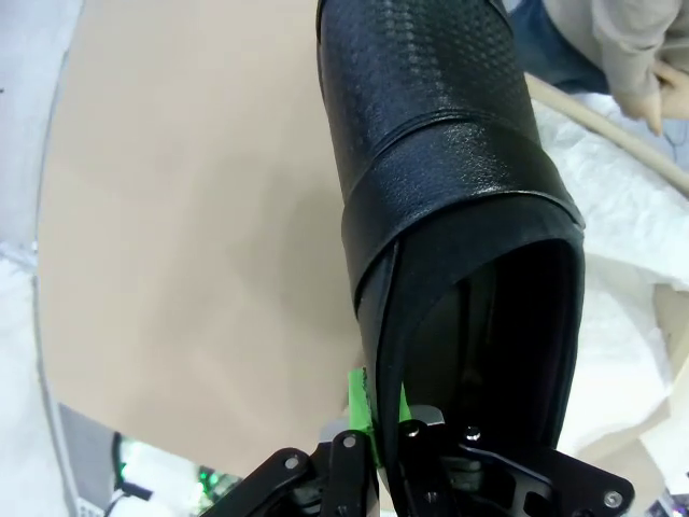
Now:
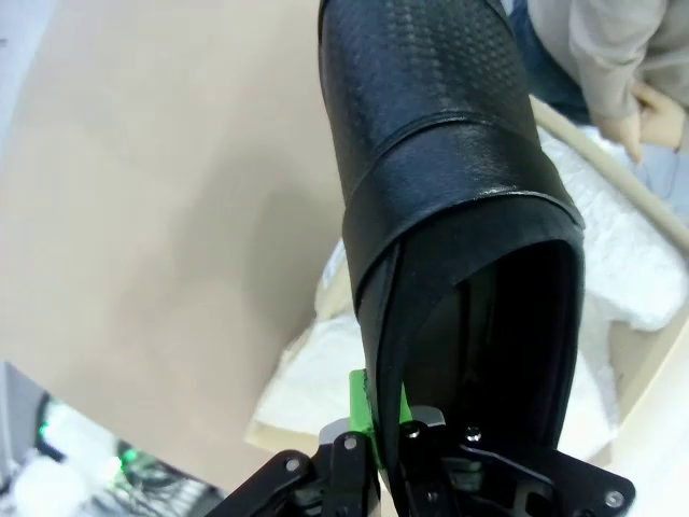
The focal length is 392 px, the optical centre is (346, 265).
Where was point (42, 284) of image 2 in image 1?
[107, 335]
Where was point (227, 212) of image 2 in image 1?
[290, 240]
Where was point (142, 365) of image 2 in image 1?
[223, 395]
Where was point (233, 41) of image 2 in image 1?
[265, 73]
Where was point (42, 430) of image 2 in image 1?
[123, 471]
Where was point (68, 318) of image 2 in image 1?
[140, 362]
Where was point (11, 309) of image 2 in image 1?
[76, 363]
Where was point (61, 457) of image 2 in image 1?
[148, 494]
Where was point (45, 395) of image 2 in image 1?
[117, 436]
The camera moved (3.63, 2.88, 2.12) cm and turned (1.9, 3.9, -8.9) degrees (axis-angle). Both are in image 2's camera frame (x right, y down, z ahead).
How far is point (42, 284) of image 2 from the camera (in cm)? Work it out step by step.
In image 1: (107, 335)
Lens distortion: too large to triangulate
Depth by eye: about 39.0 cm
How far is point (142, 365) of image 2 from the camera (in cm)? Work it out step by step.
In image 1: (223, 395)
Lens distortion: too large to triangulate
Depth by eye: about 41.7 cm
